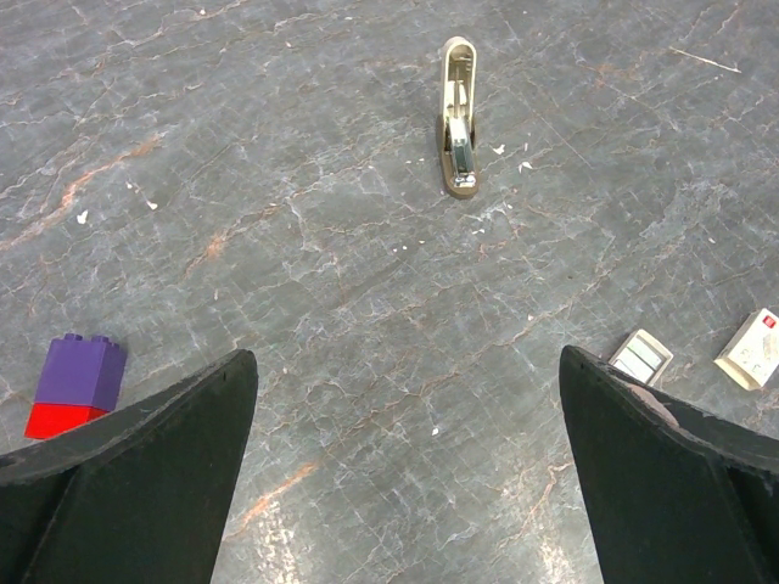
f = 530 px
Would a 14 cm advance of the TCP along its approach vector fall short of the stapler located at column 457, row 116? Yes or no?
yes
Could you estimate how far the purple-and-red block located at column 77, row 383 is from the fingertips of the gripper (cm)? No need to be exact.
Close to 25 cm.
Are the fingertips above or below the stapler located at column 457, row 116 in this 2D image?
In the 2D image, the fingertips are below the stapler located at column 457, row 116.
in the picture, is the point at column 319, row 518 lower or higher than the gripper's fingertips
In the picture, the point at column 319, row 518 appears lower than the gripper's fingertips.
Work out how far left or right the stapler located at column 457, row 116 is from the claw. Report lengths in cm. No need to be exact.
4 cm to the right to line up with the stapler located at column 457, row 116.
